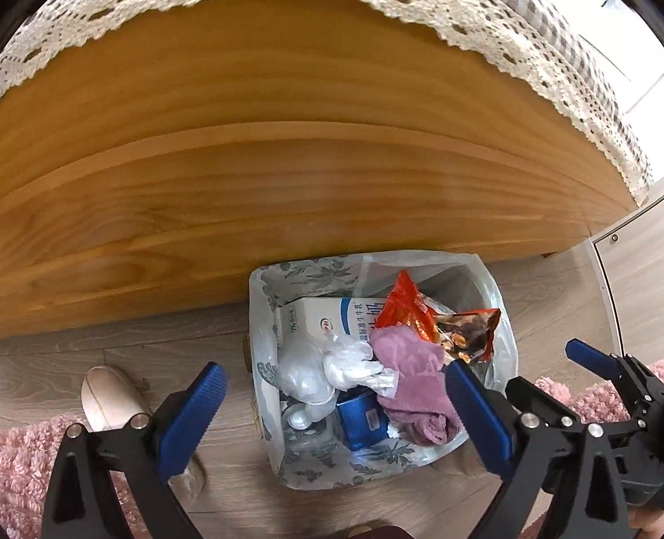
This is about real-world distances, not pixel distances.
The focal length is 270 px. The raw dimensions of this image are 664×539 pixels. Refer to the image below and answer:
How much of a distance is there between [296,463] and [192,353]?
0.758ft

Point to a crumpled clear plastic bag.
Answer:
(338, 366)

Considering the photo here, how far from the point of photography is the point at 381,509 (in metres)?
0.317

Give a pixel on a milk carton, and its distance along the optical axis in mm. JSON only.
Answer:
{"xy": [320, 321], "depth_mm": 301}

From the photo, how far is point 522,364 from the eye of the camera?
49.6 centimetres

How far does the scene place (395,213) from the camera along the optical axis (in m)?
0.208

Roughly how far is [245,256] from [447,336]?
0.231 m

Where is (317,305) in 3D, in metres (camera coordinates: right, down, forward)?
(-0.016, 0.040, 0.307)

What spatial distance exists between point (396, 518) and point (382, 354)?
35.4cm

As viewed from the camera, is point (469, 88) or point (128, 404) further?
point (128, 404)

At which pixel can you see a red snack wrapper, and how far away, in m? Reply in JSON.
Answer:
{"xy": [409, 312], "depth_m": 0.299}

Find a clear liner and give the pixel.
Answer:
[267,326]

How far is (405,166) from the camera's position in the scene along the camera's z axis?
15.2 cm

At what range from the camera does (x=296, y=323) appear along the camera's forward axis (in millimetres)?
300

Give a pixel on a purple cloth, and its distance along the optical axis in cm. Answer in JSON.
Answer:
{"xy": [409, 379], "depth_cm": 22.7}

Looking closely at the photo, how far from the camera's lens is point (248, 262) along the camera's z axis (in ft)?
0.750

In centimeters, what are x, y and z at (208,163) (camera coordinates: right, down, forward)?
(-5.8, -5.1, 11.4)

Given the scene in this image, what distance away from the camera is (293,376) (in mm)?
240

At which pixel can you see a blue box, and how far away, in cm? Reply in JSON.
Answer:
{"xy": [360, 414], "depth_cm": 24.5}

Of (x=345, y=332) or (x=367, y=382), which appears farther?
(x=345, y=332)

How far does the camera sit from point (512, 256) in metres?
0.476

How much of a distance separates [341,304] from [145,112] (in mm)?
279

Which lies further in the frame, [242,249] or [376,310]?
[376,310]
